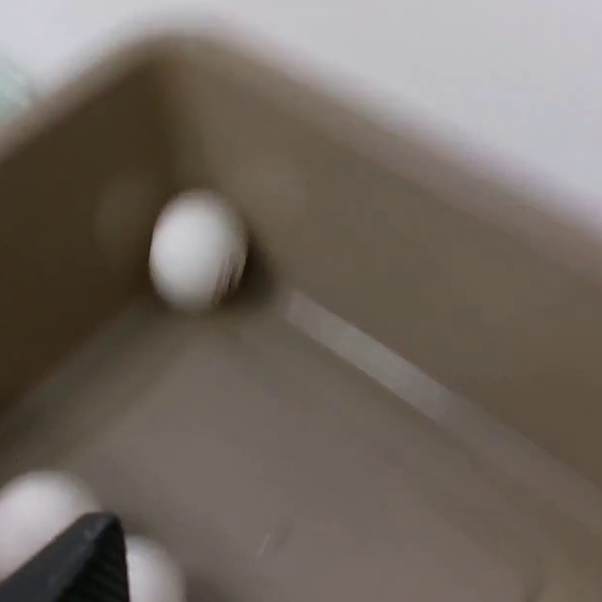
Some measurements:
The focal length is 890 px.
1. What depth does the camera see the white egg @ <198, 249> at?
~34.0 cm.
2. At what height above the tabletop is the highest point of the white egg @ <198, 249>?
~3.7 cm.
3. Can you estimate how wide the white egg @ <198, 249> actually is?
~3.6 cm.
